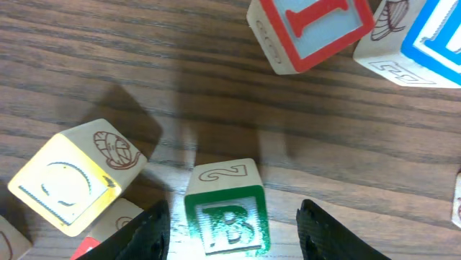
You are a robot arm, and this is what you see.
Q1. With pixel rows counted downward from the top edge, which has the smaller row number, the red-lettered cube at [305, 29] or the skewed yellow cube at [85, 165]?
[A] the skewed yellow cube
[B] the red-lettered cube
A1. B

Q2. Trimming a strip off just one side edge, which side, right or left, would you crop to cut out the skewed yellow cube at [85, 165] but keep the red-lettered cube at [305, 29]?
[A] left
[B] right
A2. A

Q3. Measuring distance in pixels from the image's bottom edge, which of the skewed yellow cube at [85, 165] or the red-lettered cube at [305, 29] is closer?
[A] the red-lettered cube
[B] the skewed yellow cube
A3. B

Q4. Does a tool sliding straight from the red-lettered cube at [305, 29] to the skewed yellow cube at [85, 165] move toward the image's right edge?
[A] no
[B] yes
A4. A

